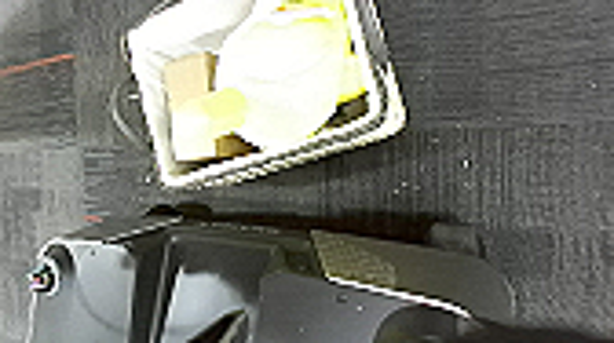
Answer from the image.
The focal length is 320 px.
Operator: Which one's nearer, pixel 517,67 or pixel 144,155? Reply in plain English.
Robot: Between pixel 517,67 and pixel 144,155, the one closer to the camera is pixel 517,67.
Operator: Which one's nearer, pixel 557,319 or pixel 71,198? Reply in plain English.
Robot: Between pixel 557,319 and pixel 71,198, the one closer to the camera is pixel 557,319.
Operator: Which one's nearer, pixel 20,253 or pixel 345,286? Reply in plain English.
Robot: Between pixel 20,253 and pixel 345,286, the one closer to the camera is pixel 345,286.
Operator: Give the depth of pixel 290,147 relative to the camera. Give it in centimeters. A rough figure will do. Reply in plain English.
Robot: Measured from the camera, pixel 290,147 is 42cm away.
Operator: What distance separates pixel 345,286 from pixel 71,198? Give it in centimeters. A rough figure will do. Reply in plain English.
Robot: Measured point to point, pixel 345,286 and pixel 71,198 are 90cm apart.
